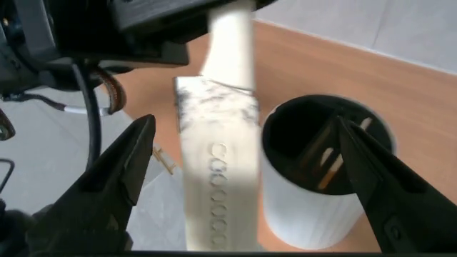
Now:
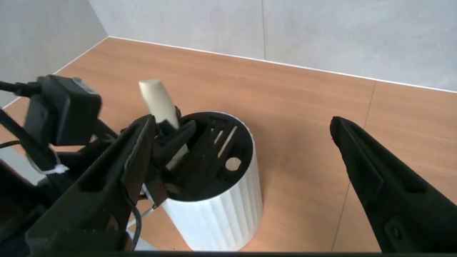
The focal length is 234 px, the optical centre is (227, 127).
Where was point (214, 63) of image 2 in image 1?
[308, 45]
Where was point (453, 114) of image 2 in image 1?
out of view
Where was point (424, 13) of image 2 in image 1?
out of view
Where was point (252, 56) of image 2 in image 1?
[354, 43]
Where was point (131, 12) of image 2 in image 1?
out of view
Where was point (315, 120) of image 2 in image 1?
[430, 127]
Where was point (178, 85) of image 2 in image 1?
[266, 61]
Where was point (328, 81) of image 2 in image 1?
[453, 84]
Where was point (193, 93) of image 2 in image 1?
[282, 73]
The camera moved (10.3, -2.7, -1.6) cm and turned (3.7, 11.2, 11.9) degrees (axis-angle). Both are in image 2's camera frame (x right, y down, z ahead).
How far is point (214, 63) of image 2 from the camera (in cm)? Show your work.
Same point in image 1: (308, 45)
Lens distortion: small
With the camera's turn undone = (308, 45) rotated by (-3.7, -11.2, -11.9) degrees = (243, 55)
Disparity in x = 243 - 214 = 29 px
Pixels from centre = 243 - 227 = 16 px
Depth = (focal length · move right - pixels from centre · move ahead) / disparity = (234 · 10.3 - 16 · (-1.6)) / 29 = (2410.2 - (-25.6)) / 29 = 2435.8 / 29 = 84.0 cm
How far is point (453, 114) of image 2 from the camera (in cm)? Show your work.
Same point in image 1: out of view, so can't triangulate
Estimated depth ≈ 54.8 cm
